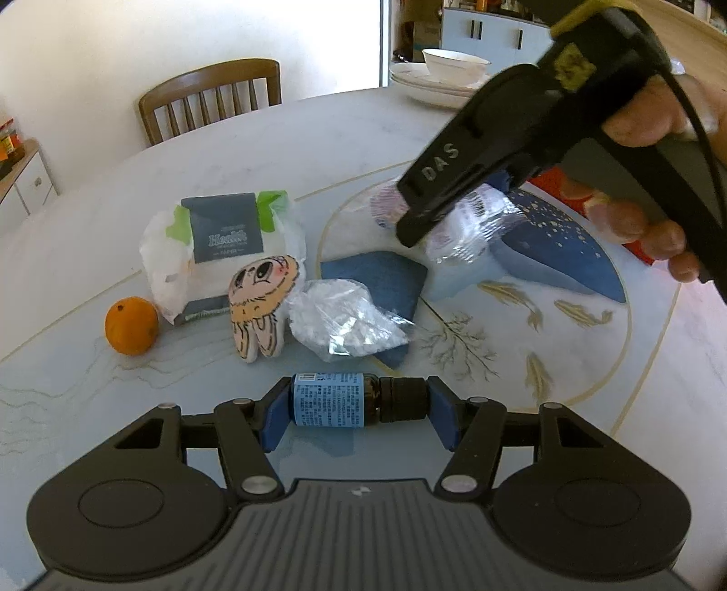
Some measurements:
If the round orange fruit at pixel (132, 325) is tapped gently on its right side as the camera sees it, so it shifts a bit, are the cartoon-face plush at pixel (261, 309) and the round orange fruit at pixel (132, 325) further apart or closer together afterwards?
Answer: further apart
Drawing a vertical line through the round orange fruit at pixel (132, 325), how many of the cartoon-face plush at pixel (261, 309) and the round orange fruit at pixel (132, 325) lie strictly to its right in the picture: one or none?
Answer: one
